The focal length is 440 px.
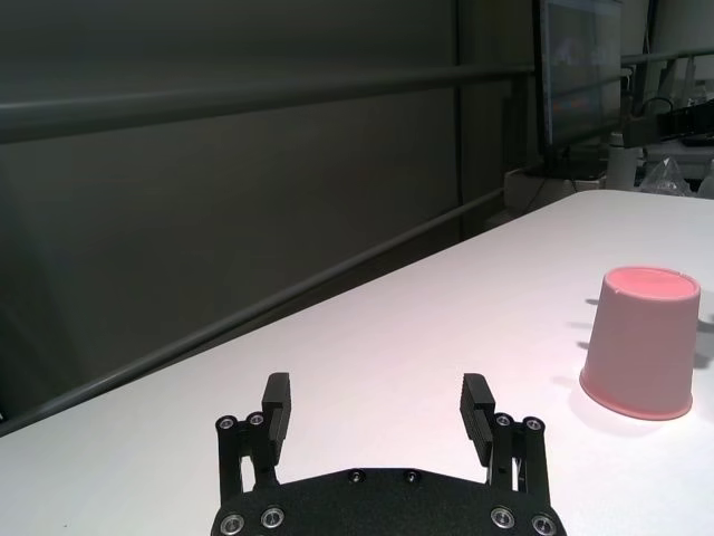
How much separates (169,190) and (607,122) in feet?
4.245

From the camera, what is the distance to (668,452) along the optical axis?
10.02 inches

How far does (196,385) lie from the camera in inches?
14.40

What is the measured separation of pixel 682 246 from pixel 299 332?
18.82 inches

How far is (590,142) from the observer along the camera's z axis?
4.327 feet

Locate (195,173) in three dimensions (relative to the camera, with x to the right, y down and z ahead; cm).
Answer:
(-30.4, -18.0, 84.0)

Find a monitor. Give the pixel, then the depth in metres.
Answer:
(581,68), 1.142 metres

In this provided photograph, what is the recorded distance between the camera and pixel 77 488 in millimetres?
275

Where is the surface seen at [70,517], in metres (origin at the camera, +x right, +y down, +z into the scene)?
(-0.166, 0.147, 0.255)

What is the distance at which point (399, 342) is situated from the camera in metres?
0.397

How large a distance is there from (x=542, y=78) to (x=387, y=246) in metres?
0.510

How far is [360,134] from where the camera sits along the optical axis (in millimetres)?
1147

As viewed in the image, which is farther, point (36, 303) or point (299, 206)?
point (299, 206)

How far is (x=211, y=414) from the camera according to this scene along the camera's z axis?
1.081 feet

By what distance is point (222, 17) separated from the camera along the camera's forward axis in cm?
82.9

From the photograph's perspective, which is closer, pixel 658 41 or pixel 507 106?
pixel 507 106

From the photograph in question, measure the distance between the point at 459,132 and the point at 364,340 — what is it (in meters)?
1.215

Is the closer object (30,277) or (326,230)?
(30,277)
